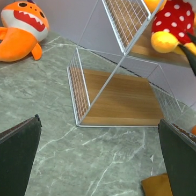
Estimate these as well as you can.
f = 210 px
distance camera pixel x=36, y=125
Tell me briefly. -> Depth: 142 mm.
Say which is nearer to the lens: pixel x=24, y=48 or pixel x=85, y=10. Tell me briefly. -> The nearer one is pixel x=24, y=48.
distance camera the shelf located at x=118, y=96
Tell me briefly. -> The depth is 623 mm.
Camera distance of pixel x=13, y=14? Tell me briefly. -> Depth: 539 mm.
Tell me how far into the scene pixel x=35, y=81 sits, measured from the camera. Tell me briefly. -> It's 545 mm away.
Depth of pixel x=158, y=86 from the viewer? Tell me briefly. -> The depth is 769 mm.
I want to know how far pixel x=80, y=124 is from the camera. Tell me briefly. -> 518 mm.
